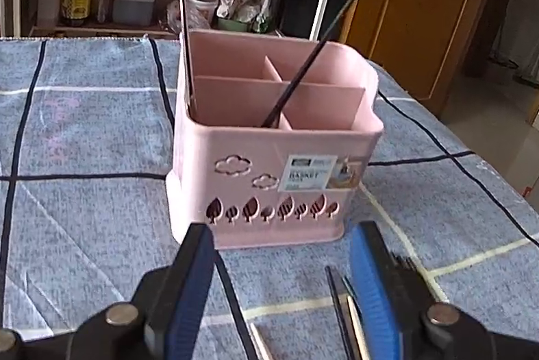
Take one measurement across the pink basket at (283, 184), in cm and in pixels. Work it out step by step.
Actual size ≈ 17.2 cm
Edge pixels: (264, 246), (287, 38)
Size in pixels = √((287 - 264)² + (246 - 38)²) = 209 px
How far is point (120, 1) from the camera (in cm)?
143.8
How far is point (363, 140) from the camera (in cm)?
30.2
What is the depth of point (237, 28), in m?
1.638
